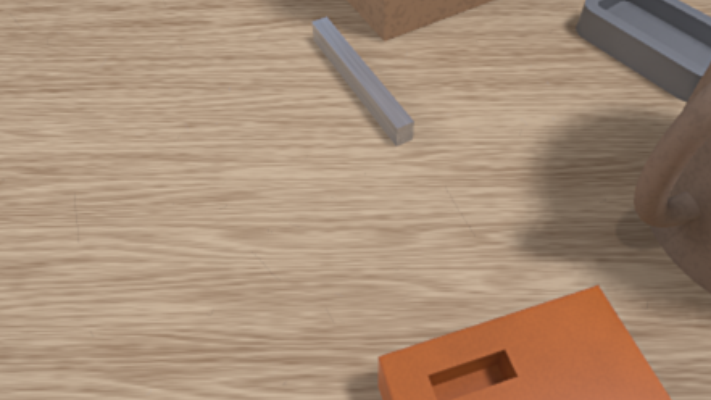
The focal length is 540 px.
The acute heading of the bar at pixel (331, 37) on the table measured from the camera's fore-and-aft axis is 26°.
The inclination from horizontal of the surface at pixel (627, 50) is 90°.
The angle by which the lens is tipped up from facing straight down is 35°.
